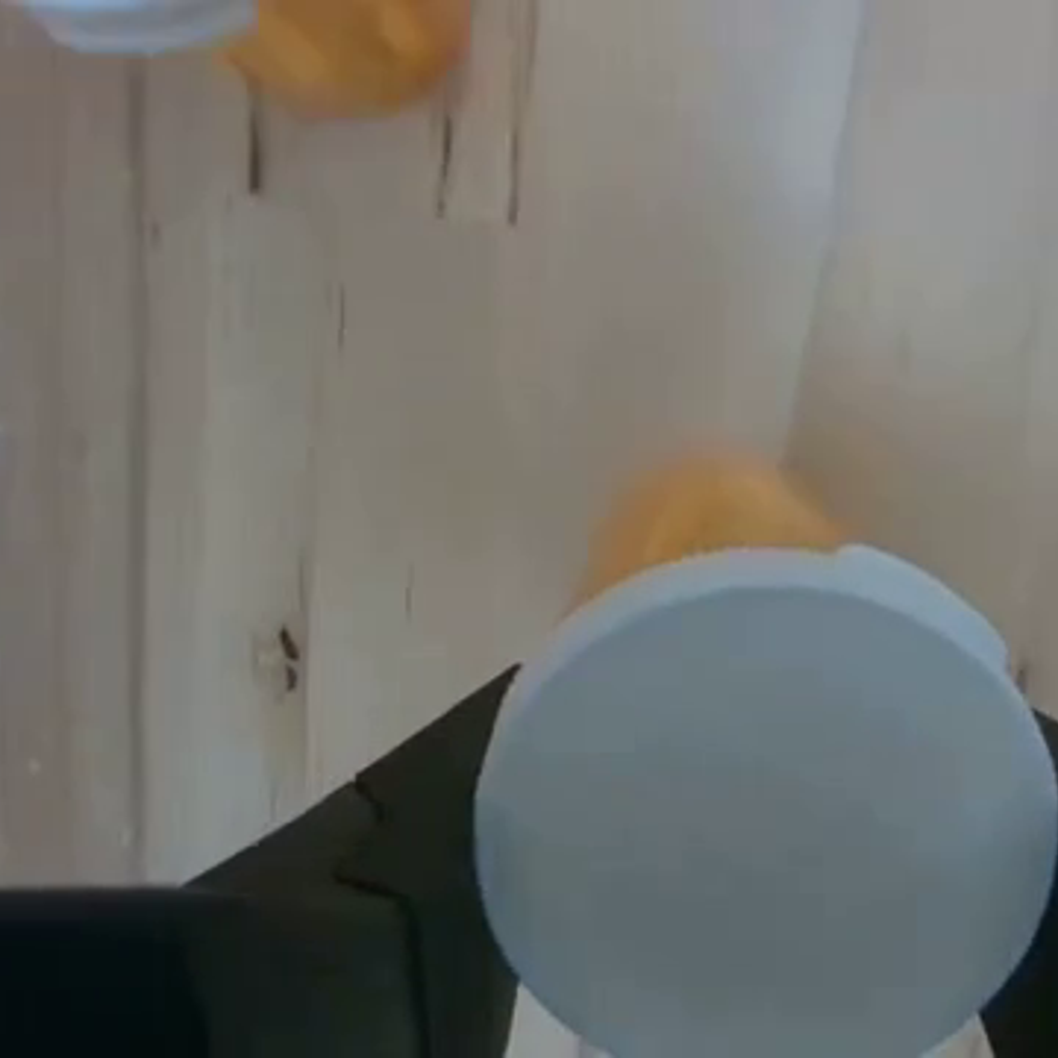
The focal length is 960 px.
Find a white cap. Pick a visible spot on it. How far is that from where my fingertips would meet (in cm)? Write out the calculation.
Where the fingertips would meet: pixel (727, 697), depth ≈ 10.9 cm
White cap: pixel (768, 809), depth ≈ 7.1 cm
Ahead = object depth − fingertip depth = 7.1 − 10.9 = -3.8 cm
Right of the fingertips ≈ -0.1 cm
Down from the fingertips ≈ 0.2 cm
Total distance = √(ahead² + right² + down²) = √((-3.8)² + (-0.1)² + 0.2²) = 3.8 cm
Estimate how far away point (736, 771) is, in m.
0.071
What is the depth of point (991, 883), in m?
0.072
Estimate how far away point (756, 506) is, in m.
0.140
